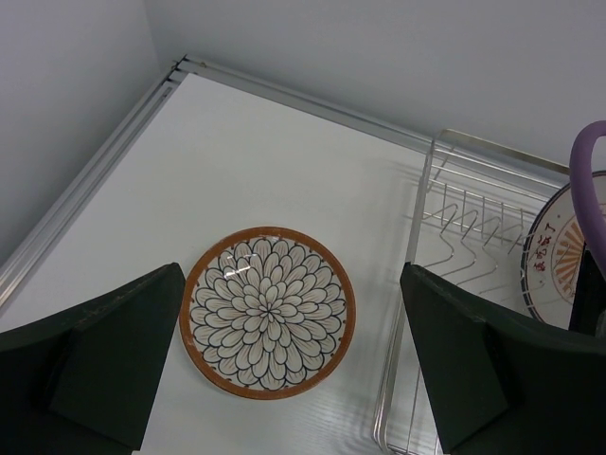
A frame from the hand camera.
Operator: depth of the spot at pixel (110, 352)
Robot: From where the picture was taken, the spot at pixel (110, 352) is about 3.8 inches away.
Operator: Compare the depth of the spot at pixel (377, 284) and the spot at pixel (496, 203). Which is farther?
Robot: Between the spot at pixel (377, 284) and the spot at pixel (496, 203), the more distant from the lens is the spot at pixel (496, 203).
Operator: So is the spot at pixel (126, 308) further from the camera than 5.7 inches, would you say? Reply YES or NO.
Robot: NO
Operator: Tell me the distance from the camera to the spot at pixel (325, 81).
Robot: In this image, the depth of the spot at pixel (325, 81) is roughly 25.6 inches.
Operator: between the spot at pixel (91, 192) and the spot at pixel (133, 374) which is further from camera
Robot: Of the pair the spot at pixel (91, 192) and the spot at pixel (133, 374), the one farther out is the spot at pixel (91, 192).
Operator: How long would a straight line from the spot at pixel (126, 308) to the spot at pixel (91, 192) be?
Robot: In the real scene, the spot at pixel (126, 308) and the spot at pixel (91, 192) are separated by 19.5 inches, point to point.
